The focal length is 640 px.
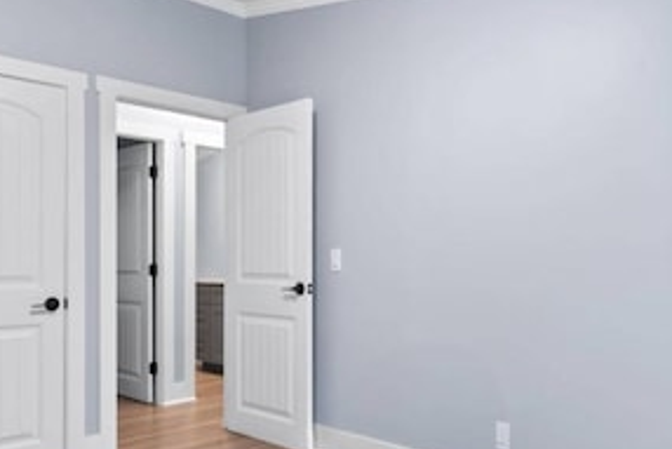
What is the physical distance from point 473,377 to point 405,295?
25.3 inches

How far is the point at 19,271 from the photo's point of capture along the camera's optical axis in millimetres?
3623

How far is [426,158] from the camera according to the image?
12.3ft

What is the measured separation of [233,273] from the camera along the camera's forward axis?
459 cm

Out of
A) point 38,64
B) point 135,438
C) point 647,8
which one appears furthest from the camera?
point 135,438

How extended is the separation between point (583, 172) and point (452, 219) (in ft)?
2.57

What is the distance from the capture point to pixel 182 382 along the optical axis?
5.59 metres

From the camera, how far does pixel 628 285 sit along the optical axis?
2.96 meters

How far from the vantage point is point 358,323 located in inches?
159

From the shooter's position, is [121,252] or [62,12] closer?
[62,12]

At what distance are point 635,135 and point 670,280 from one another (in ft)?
2.32

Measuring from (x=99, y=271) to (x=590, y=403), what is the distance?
2.88 m

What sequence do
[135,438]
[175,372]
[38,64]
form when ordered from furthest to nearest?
[175,372], [135,438], [38,64]

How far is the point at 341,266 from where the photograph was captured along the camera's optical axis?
13.6ft

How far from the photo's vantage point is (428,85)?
148 inches

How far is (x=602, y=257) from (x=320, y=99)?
2119mm

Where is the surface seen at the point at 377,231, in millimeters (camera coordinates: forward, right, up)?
(3966, 267, -56)

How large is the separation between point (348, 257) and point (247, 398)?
4.23ft

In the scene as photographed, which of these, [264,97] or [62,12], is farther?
[264,97]

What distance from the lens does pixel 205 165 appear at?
7893 millimetres

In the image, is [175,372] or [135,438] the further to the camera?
[175,372]

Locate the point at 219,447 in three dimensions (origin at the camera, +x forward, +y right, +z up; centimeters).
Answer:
(423, -76, -150)

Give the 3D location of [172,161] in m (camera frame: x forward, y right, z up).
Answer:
(5.73, -1.40, 0.53)
